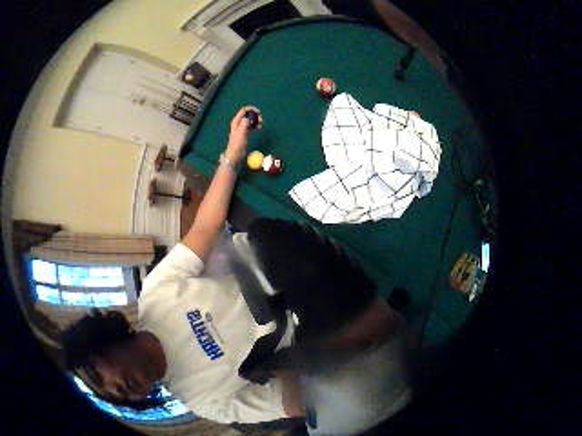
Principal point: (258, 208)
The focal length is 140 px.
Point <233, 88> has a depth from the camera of 57.6 cm.
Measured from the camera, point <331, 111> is 29.1 cm away.
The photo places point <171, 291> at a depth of 28.2 cm.
